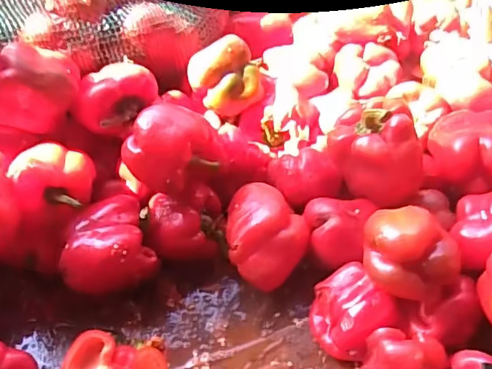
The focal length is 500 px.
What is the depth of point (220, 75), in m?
0.576
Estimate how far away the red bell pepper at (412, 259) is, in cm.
48.2
